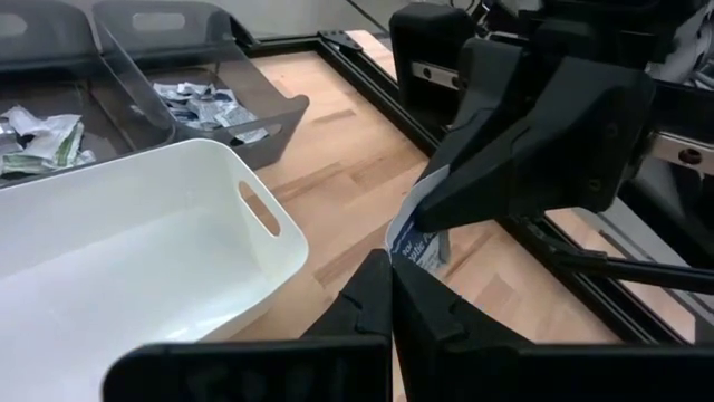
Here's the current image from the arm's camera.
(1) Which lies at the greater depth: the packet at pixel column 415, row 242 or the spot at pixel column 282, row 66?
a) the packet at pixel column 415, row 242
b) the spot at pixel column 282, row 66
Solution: b) the spot at pixel column 282, row 66
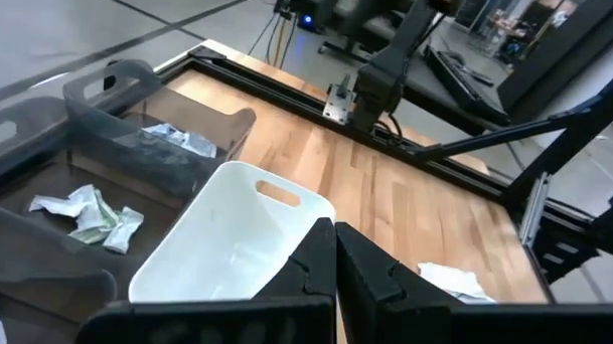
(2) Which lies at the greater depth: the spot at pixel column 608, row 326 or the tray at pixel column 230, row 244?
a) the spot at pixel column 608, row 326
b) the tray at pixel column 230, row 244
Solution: b) the tray at pixel column 230, row 244
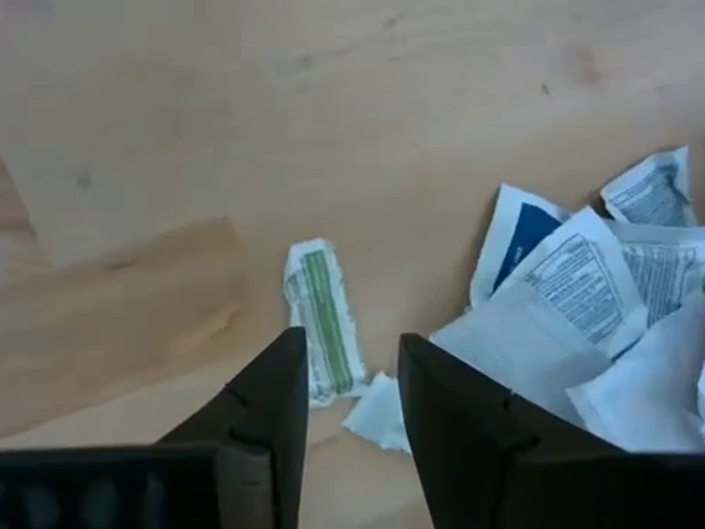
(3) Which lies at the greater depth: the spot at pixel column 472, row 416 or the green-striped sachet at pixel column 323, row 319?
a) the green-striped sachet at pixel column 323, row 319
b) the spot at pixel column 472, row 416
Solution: a) the green-striped sachet at pixel column 323, row 319
